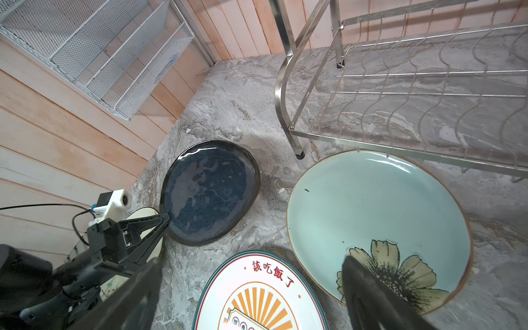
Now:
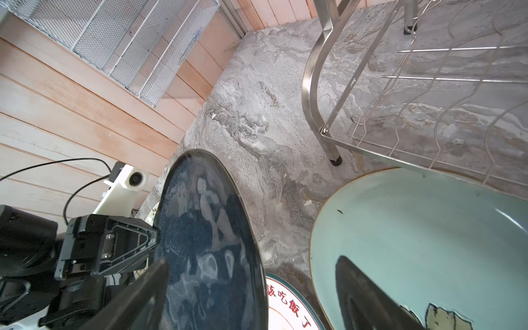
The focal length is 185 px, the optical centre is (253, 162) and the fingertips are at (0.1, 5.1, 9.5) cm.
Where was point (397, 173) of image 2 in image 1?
[343, 156]
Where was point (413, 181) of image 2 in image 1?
[354, 161]
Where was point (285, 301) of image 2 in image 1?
[270, 270]
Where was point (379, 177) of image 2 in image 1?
[332, 159]
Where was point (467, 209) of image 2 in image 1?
[386, 173]
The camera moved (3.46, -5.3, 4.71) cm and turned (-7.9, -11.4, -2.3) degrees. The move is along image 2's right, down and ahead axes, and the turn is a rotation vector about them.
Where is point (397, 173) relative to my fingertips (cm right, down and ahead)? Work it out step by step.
Match in image 1: (343, 156)
Lens distortion: small
Without the rotation = (343, 156) rotated by (7.9, 11.4, 2.3) degrees = (397, 133)
Disparity in y = 133 − 173 = -40 px
Pixels from centre = 133 − 162 = -29 px
Depth = (focal length × move down − pixels from centre × move ahead) ÷ disparity = (185 × (-5.3) − (-29) × 4.71) ÷ (-40) = (-980.5 − (-136.59)) ÷ (-40) = -843.91 ÷ (-40) = 21.1 cm
Right of the camera ≈ 16.6 cm
Down from the camera ≈ 1.2 cm
From the fingertips = (right, down, depth) − fingertips = (16.6, 1.2, 21.1) − (0.1, 5.1, 9.5) = (16.5, -3.9, 11.6) cm
Between the fingers? no
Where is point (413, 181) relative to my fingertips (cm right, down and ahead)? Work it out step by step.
Match in image 1: (354, 161)
Lens distortion: small
Without the rotation = (354, 161) rotated by (7.9, 11.4, 2.3) degrees = (410, 139)
Disparity in y = 139 − 181 = -42 px
Pixels from centre = 139 − 162 = -23 px
Depth = (focal length × move down − pixels from centre × move ahead) ÷ disparity = (185 × (-5.3) − (-23) × 4.71) ÷ (-42) = (-980.5 − (-108.33)) ÷ (-42) = -872.17 ÷ (-42) = 20.8 cm
Right of the camera ≈ 18.1 cm
Down from the camera ≈ 2.0 cm
From the fingertips = (right, down, depth) − fingertips = (18.1, 2.0, 20.8) − (0.1, 5.1, 9.5) = (18.0, -3.1, 11.3) cm
Between the fingers? no
